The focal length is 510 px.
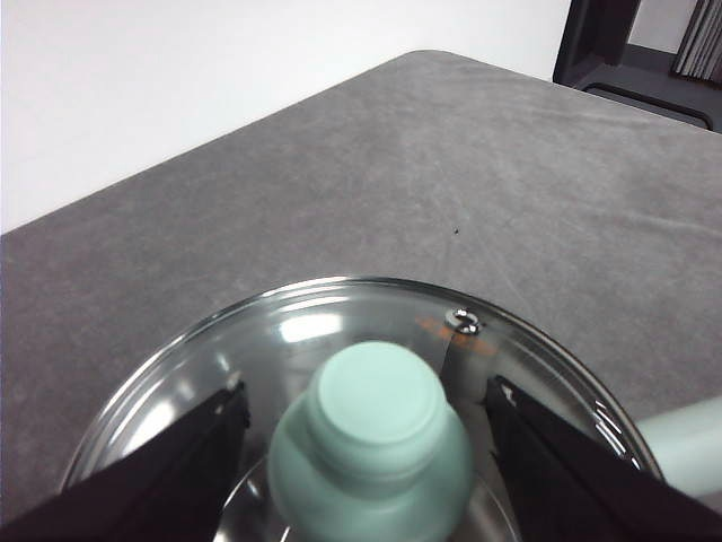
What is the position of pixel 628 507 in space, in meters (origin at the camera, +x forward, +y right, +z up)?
(0.071, 0.036, -0.032)

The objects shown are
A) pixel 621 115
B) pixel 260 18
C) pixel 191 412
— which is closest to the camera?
pixel 191 412

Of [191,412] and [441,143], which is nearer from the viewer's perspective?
[191,412]

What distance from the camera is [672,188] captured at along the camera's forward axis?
0.522 m

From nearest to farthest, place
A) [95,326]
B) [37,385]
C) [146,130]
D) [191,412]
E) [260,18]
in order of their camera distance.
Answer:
[191,412]
[37,385]
[95,326]
[146,130]
[260,18]

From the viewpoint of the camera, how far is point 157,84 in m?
0.487

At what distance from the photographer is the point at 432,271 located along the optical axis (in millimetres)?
417

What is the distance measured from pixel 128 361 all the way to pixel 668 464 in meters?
0.310

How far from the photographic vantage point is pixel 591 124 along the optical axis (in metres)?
0.618

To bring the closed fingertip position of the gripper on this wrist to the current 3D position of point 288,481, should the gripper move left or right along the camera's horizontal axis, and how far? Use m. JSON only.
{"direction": "left", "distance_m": 0.019}

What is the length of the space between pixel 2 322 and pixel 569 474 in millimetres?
406

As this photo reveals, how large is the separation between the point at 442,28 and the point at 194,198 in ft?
1.815

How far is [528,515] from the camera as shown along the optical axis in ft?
0.320

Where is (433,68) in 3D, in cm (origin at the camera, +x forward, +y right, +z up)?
(73.8, 9.2, 29.1)

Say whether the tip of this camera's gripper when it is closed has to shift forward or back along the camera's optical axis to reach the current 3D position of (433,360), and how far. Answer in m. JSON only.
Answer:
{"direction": "forward", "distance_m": 0.051}

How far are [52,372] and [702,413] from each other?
0.358 meters

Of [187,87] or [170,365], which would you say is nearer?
[170,365]

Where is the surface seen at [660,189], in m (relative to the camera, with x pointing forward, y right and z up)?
(0.519, 0.293, 0.083)

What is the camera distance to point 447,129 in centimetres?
59.9

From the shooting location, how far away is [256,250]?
43.0cm

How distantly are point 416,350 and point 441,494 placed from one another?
68 mm

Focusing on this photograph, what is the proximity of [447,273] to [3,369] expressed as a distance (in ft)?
1.042

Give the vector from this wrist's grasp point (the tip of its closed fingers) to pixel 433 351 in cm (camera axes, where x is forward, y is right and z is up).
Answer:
(5.3, 2.1, 0.2)

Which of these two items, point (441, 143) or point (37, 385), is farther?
point (441, 143)

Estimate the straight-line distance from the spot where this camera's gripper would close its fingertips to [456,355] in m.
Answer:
0.058

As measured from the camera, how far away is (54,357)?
1.121 feet

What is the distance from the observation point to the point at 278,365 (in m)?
0.177
